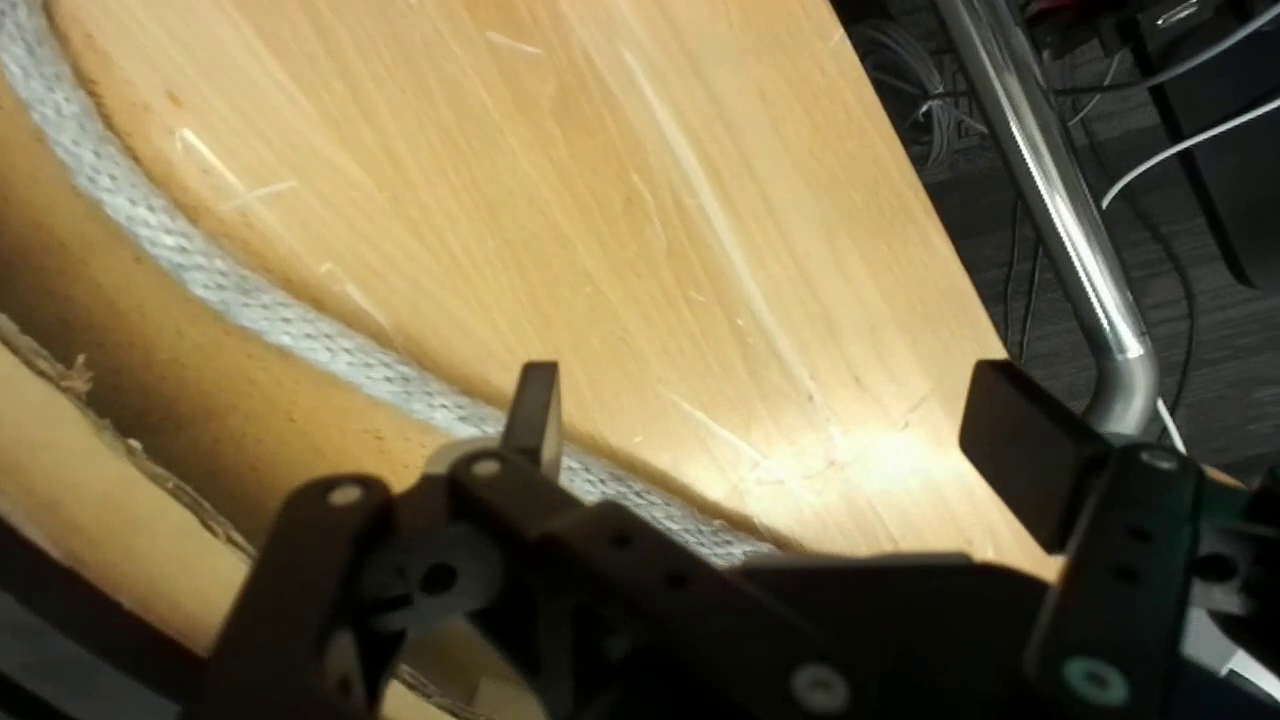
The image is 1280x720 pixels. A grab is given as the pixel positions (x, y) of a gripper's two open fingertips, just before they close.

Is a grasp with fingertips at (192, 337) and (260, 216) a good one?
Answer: Yes

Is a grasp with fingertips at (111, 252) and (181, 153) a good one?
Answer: Yes

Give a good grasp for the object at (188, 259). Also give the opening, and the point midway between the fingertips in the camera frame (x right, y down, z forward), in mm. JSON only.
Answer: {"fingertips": [[195, 318], [259, 240]], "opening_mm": 39, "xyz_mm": [-147, -30, 260]}

